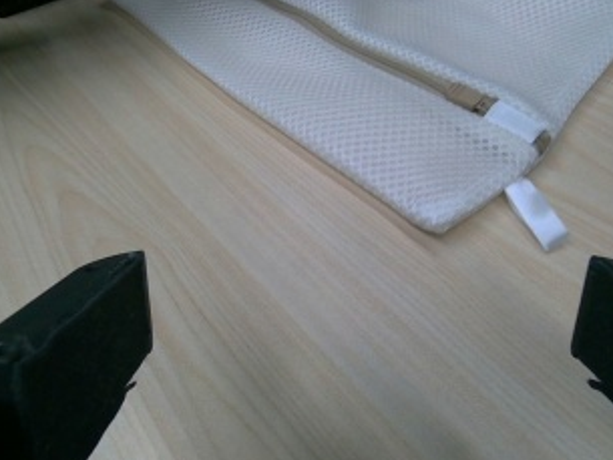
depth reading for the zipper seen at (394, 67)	9.3 inches.
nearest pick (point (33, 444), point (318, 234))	Point (33, 444).
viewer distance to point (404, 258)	6.5 inches.
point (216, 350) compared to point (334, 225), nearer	Point (216, 350).
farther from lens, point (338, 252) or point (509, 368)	Point (338, 252).
